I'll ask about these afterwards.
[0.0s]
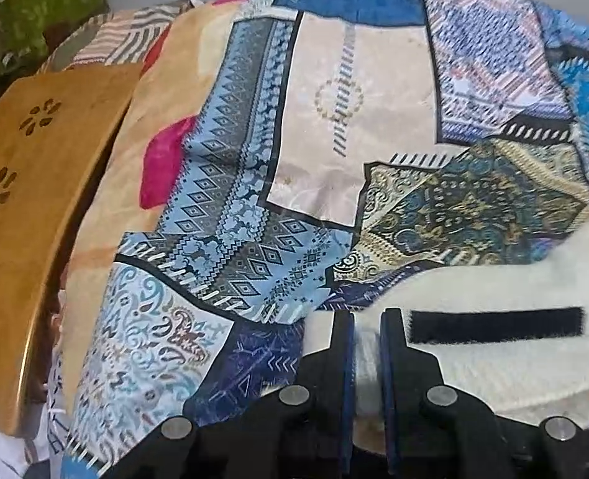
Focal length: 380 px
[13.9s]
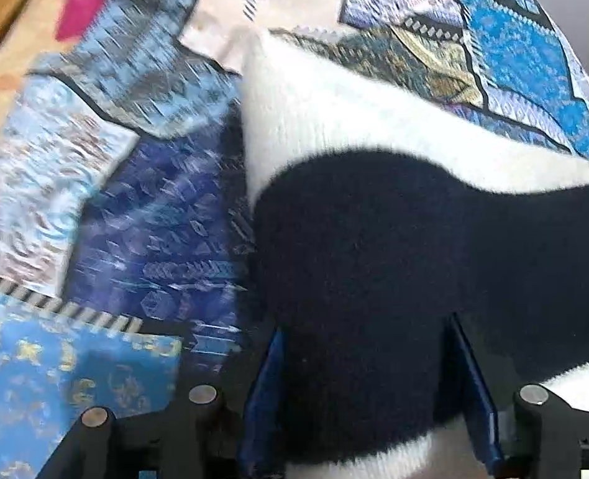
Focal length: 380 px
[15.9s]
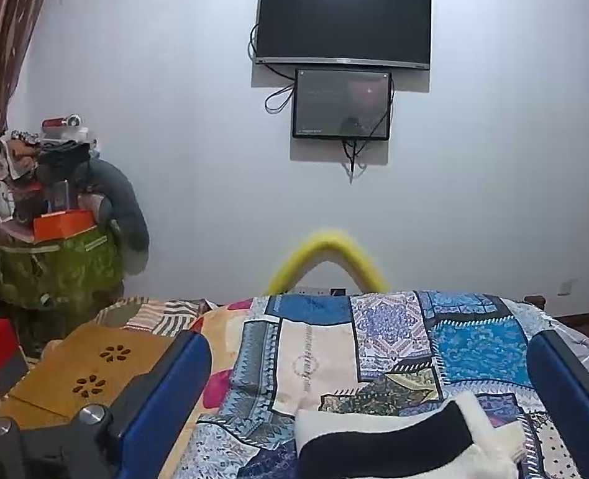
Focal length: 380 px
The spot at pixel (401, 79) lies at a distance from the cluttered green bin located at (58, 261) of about 160.2 centimetres.
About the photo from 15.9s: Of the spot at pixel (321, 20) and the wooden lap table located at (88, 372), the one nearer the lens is the wooden lap table located at (88, 372).
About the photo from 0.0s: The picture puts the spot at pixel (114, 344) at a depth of 23.2 centimetres.
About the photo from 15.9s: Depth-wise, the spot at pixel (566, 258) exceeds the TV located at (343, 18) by 24.4 centimetres.
